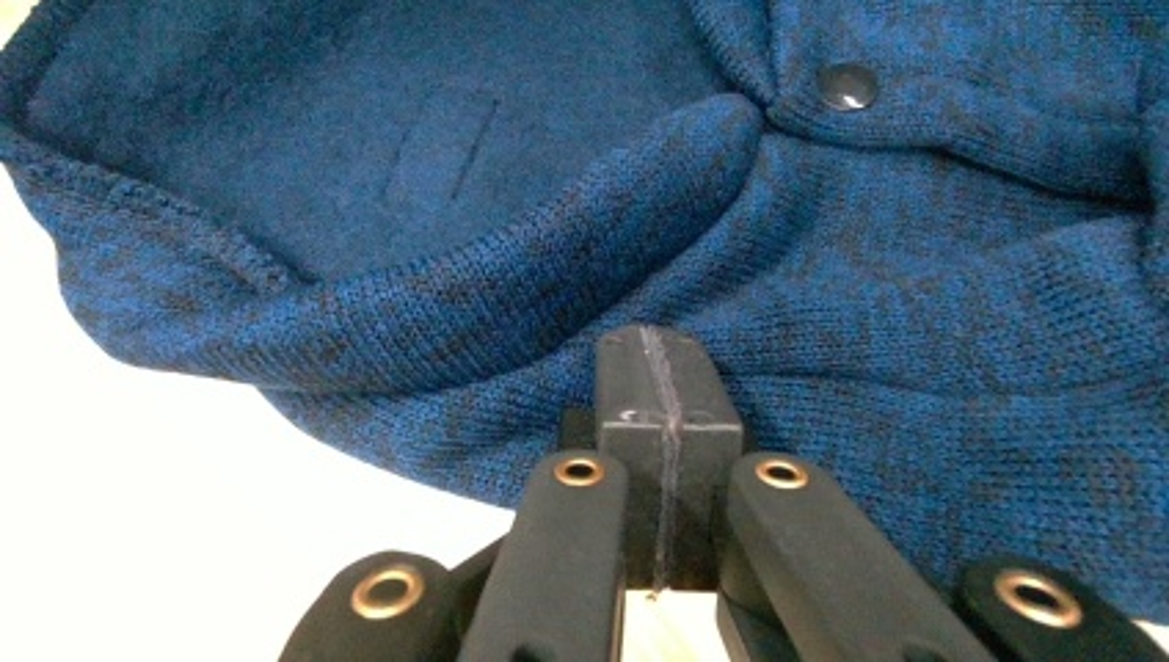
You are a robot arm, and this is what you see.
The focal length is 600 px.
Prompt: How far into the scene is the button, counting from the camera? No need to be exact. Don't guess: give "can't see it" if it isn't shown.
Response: about 14cm

